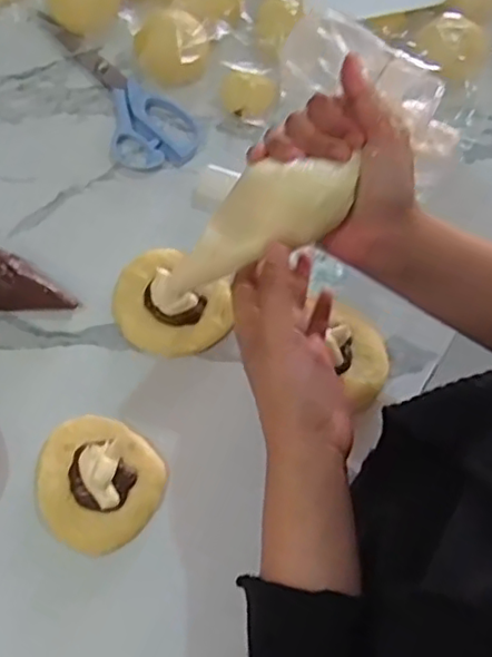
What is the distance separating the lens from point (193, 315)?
499 millimetres

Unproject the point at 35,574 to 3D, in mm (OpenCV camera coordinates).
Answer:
(-141, 164, 451)

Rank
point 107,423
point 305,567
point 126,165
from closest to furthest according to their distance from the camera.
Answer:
point 305,567
point 107,423
point 126,165

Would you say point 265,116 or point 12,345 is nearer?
point 12,345

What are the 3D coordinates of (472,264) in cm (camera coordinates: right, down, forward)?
(12.2, -3.6, 38.7)

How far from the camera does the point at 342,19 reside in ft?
1.326

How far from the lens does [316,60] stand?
428 millimetres

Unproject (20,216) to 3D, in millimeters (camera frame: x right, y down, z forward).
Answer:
(-177, -88, 517)

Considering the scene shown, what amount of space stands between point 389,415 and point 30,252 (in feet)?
0.980

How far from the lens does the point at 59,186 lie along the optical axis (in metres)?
0.531

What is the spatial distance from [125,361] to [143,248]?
3.76 inches

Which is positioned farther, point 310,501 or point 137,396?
point 137,396

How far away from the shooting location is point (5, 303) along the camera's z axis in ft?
1.595

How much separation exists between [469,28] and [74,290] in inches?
16.00

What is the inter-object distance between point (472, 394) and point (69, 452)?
263 mm

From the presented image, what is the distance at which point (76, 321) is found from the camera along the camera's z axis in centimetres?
49.7

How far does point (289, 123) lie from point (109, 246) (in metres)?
0.200

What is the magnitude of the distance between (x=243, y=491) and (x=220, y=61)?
345mm

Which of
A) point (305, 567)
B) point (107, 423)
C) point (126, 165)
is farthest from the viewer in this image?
point (126, 165)

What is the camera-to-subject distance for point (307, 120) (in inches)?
14.84

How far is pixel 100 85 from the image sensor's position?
1.857 feet

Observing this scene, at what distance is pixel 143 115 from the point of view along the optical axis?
0.554 meters

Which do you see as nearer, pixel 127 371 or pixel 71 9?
pixel 127 371
